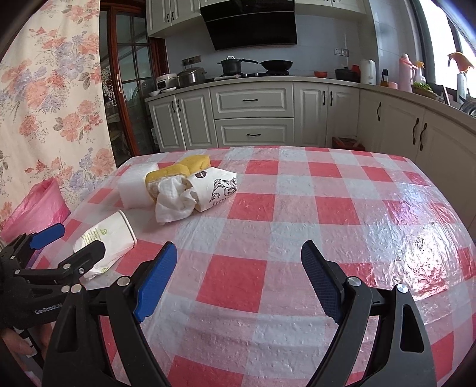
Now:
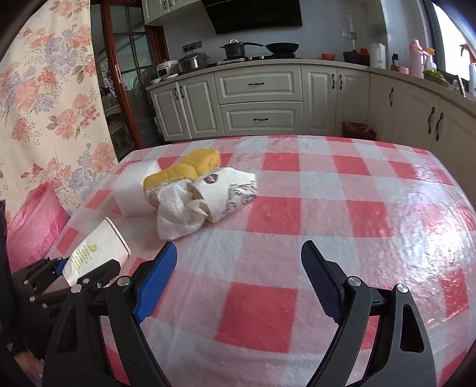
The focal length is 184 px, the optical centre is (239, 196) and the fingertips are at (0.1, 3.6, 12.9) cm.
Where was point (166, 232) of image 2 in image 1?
[163, 215]
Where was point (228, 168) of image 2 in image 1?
[215, 168]
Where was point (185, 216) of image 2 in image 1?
[178, 204]
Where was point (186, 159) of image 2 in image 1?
[181, 162]
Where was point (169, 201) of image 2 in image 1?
[167, 190]
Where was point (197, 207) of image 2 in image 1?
[189, 194]
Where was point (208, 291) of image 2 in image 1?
[194, 262]
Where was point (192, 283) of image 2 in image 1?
[180, 256]
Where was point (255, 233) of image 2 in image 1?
[235, 219]
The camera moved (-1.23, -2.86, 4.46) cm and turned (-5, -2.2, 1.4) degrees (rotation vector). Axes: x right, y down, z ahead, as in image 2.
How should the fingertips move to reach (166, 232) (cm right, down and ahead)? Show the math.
In image 1: (163, 215)
Lens distortion: small
Corrected for the turn = (163, 215) rotated by (5, 2.2, -1.4) degrees = (172, 200)
Parallax in y = 200 − 232 = -32 px
Pixels from centre = 200 − 196 = 4 px
Depth = (focal length × move down − pixels from centre × move ahead) / parallax = (184 × (-2.86) − 4 × 4.46) / (-32) = (-526.24 − 17.84) / (-32) = -544.08 / (-32) = 17.0 cm
Right of the camera ≈ -7.2 cm
Down from the camera ≈ 3.5 cm
Offset = (right, down, depth) − fingertips = (-7.2, 3.5, 17.0) − (0.1, 3.6, 12.9) = (-7.3, -0.1, 4.1) cm
If I closed now, would that point be between the fingertips? no
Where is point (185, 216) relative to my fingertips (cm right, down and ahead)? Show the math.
In image 1: (178, 204)
Lens distortion: small
Corrected for the turn = (178, 204) rotated by (5, 2.2, -1.4) degrees = (186, 189)
Parallax in y = 189 − 216 = -27 px
Pixels from centre = 189 − 196 = -7 px
Depth = (focal length × move down − pixels from centre × move ahead) / parallax = (184 × (-2.86) − (-7) × 4.46) / (-27) = (-526.24 − (-31.22)) / (-27) = -495.02 / (-27) = 18.3 cm
Right of the camera = (x − centre x) × depth / focal length = (185 − 239) × 18.3 / 184 = -5.4 cm
Down from the camera = (y − centre y) × depth / focal length = (216 − 196) × 18.3 / 184 = 2.0 cm
Offset = (right, down, depth) − fingertips = (-5.4, 2.0, 18.3) − (0.1, 3.6, 12.9) = (-5.5, -1.6, 5.4) cm
If I closed now, would that point be between the fingertips? no
